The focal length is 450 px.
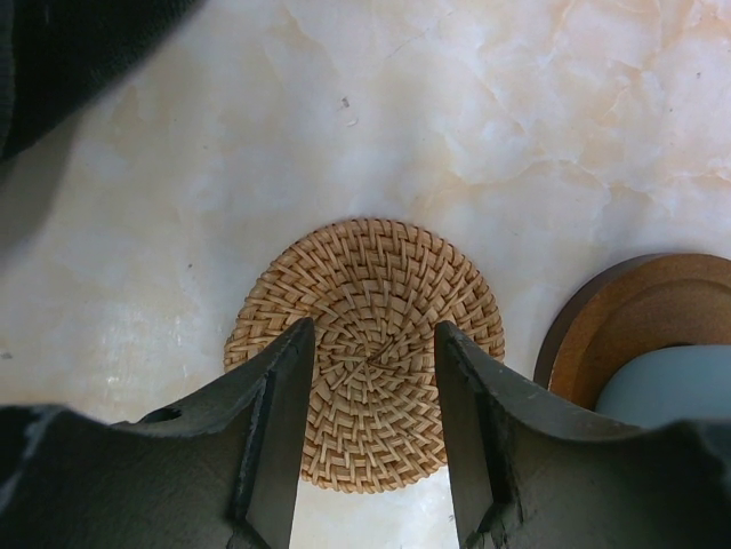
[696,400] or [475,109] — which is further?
[475,109]

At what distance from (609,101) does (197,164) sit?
0.500 feet

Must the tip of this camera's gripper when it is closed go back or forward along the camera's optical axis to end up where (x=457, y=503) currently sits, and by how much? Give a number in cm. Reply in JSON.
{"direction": "back", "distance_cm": 4.0}

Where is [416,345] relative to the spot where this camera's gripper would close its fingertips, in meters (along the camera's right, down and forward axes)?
(0.015, 0.006, 0.008)

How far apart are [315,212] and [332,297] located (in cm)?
3.1

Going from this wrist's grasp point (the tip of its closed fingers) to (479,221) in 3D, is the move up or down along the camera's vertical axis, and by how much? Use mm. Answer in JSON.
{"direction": "up", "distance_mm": 39}

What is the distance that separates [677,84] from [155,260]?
204 millimetres

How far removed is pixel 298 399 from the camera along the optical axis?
0.399ft

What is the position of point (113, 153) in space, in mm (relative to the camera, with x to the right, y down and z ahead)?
(-86, -41, 148)

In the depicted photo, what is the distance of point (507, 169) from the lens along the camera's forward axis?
164 millimetres

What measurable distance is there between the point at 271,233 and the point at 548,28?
0.13 meters

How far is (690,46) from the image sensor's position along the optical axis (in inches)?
6.63

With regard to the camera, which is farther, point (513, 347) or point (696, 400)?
point (513, 347)

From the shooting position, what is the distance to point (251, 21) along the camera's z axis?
0.15 meters

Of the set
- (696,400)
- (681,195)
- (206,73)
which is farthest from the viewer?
(681,195)

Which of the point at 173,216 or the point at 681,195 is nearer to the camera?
the point at 173,216

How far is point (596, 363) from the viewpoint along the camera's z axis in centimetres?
16.3

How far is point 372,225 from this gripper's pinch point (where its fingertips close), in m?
0.04

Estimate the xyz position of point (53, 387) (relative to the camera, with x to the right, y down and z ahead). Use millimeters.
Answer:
(-109, 38, 151)

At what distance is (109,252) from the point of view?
0.15 metres

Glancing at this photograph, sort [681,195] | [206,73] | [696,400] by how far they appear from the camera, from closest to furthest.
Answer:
[696,400]
[206,73]
[681,195]

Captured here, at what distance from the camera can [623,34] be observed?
16.5cm

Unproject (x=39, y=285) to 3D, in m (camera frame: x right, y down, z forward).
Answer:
(-0.112, 0.003, 0.149)

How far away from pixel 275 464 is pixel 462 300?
8.8 centimetres

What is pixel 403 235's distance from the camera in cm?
15.7

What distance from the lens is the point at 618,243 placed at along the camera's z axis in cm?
17.1

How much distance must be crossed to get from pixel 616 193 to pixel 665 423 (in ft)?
0.28
